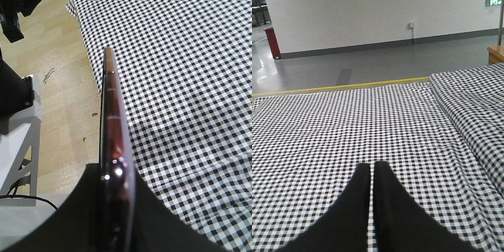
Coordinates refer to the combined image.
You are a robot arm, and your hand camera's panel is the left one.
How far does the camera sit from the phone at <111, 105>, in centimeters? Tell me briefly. Maybe 10.7 centimetres.
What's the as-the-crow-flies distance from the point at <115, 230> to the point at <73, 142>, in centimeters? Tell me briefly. About 130.8 centimetres, straight-line.
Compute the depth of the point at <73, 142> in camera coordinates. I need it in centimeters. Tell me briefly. 136.0 centimetres, roughly.
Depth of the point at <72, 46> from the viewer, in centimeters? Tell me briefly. Close to 171.9 centimetres.
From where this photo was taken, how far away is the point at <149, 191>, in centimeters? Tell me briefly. 9.1 centimetres, roughly.
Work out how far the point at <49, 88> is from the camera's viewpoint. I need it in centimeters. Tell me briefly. 158.8 centimetres, roughly.
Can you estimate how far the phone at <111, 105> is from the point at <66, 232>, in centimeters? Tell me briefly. Around 5.4 centimetres.
